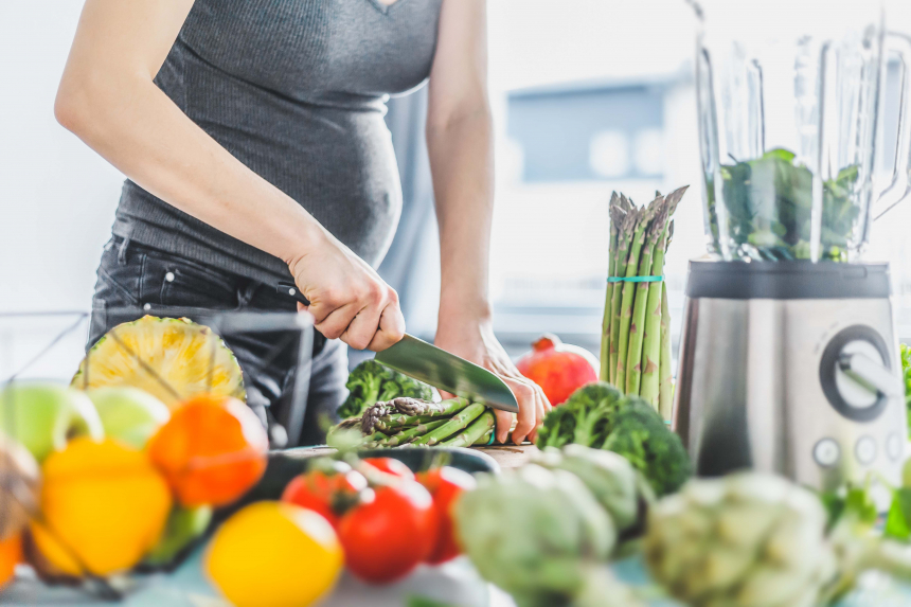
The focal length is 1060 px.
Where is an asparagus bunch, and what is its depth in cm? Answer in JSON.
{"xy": [639, 301], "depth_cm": 108.8}
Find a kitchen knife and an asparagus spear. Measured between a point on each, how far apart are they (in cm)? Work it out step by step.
Kitchen knife: at (436, 368), depth ≈ 102.1 cm
Asparagus spear: at (643, 302), depth ≈ 108.6 cm
Gap across the image ≈ 22.0 cm
Depth gap = 108.6 - 102.1 = 6.5 cm
Distance = sqrt(gap across the image^2 + depth gap^2) = sqrt(22.0^2 + 6.5^2) = 22.9 cm
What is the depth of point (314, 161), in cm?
121.0
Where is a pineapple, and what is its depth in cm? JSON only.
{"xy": [162, 360], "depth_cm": 101.4}
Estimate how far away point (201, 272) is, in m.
1.168
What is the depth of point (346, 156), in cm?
122.8
